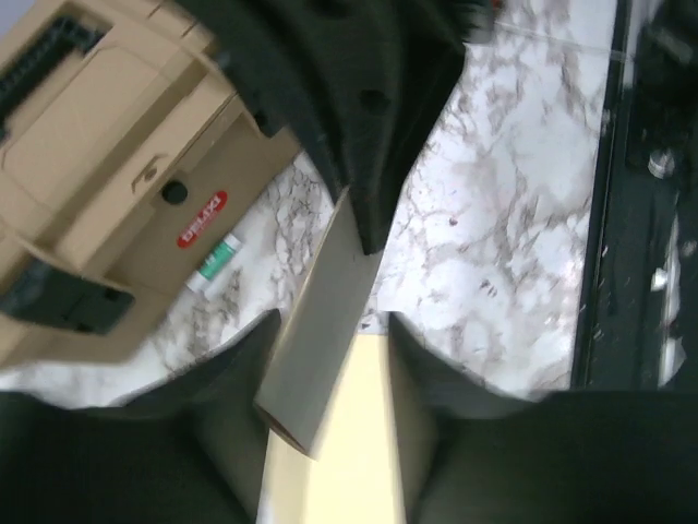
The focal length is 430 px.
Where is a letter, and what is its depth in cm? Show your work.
Position in the image: (311, 359)
Edges: (283, 434), (355, 219)
Apparent size = sqrt((355 - 283)^2 + (434 - 219)^2) = 227 px
Actual size: about 7.7 cm
Distance from the camera = focal length * actual size / apparent size = 430 * 7.7 / 227 = 14.6 cm
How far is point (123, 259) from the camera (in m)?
0.408
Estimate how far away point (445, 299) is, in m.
0.461
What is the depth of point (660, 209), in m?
0.441
